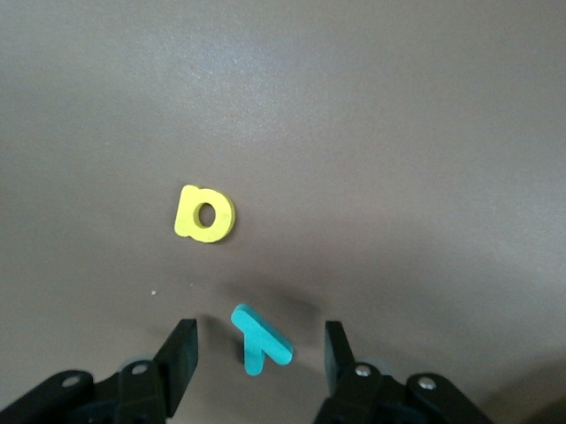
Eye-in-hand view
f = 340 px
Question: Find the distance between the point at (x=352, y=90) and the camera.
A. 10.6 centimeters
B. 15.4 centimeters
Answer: B.

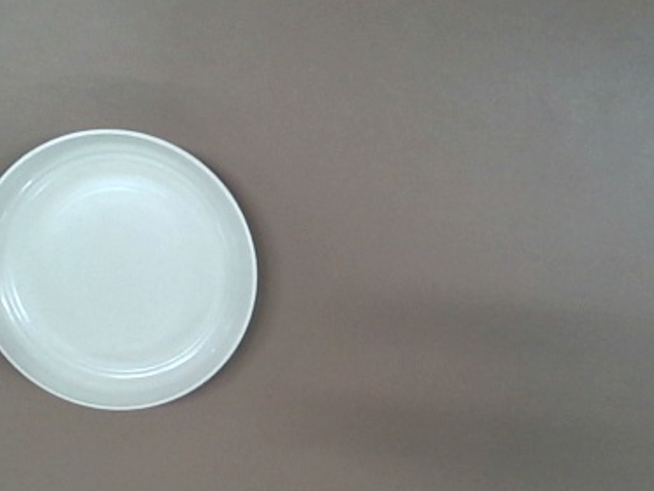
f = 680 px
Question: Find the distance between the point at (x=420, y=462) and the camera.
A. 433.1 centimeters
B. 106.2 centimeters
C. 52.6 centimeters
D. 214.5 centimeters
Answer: C.

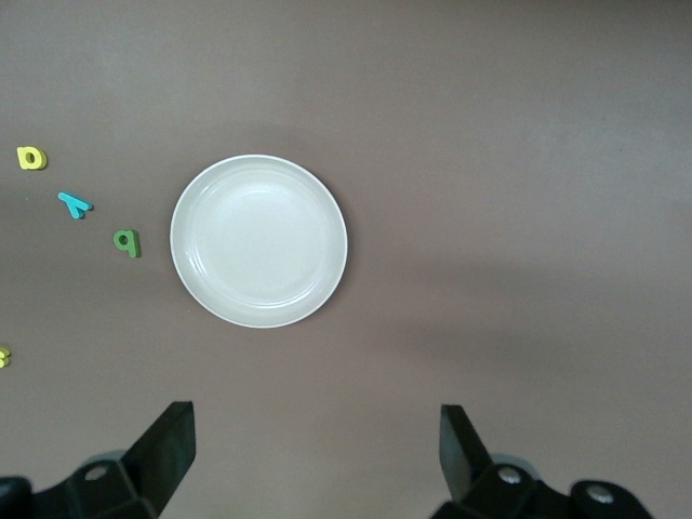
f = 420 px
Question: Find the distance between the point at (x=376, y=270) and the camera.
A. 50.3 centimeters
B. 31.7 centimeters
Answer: A.

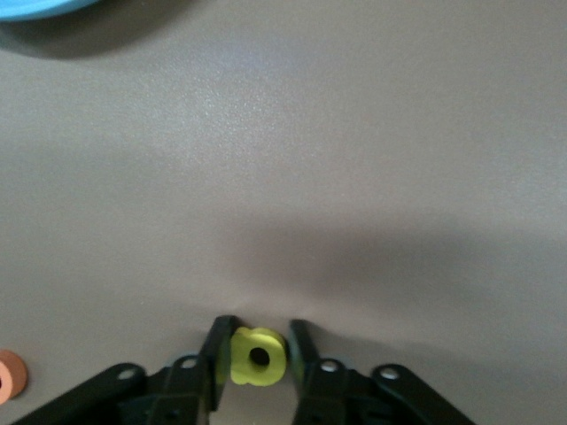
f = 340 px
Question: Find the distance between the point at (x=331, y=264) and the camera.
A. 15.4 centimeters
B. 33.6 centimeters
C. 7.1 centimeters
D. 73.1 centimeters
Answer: A.

